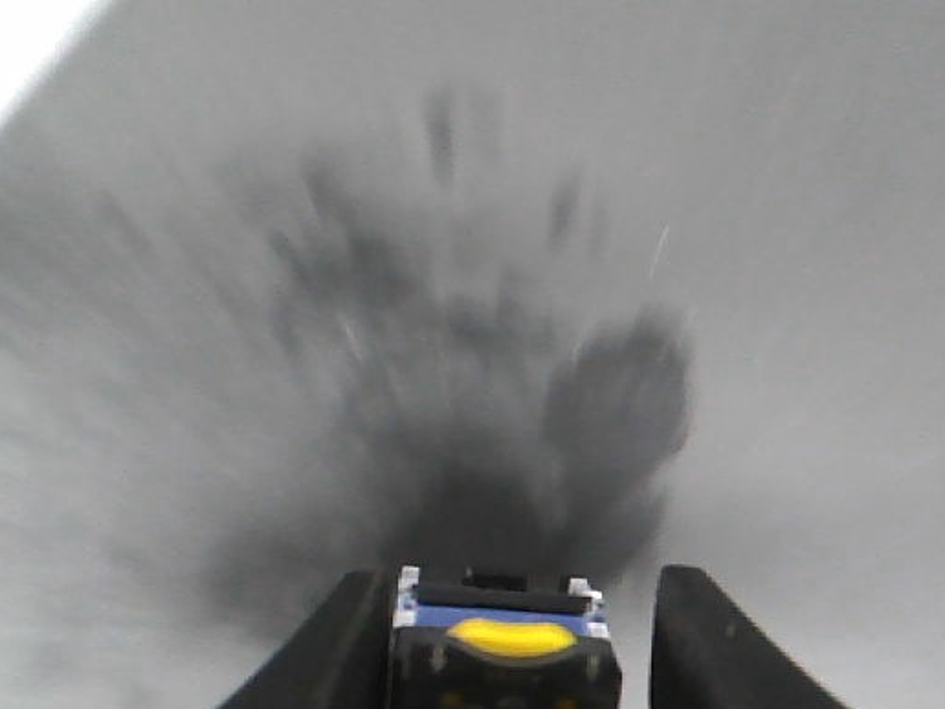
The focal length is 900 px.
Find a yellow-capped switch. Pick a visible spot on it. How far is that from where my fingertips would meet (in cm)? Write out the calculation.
Where the fingertips would meet: at (520, 637), depth: about 12.0 cm
Yellow-capped switch: at (500, 638), depth: about 10.8 cm
Ahead = object depth - fingertip depth = 10.8 - 12.0 = -1.2 cm
Right of the fingertips: about -0.2 cm
Down from the fingertips: about -0.3 cm
Straight-line distance = sqrt(ahead^2 + right^2 + down^2) = sqrt((-1.2)^2 + (-0.2)^2 + (-0.3)^2) = 1.3 cm
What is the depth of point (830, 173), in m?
0.282
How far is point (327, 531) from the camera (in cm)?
23.9
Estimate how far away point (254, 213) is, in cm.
26.8
